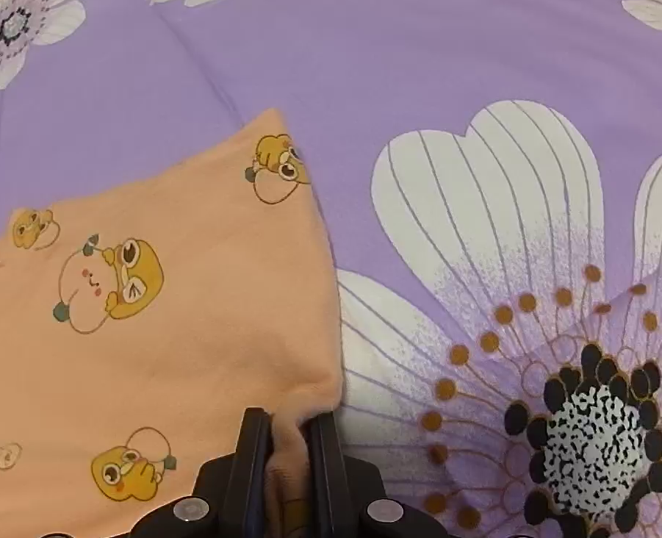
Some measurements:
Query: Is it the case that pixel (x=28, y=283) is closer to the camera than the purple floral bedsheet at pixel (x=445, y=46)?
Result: yes
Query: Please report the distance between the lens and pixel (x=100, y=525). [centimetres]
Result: 9.9 centimetres
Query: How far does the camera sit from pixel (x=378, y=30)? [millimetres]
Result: 225 millimetres
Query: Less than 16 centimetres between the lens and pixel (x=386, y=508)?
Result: yes
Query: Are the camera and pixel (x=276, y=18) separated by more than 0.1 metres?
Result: yes
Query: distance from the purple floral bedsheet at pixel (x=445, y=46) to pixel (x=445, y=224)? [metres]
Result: 0.118 metres
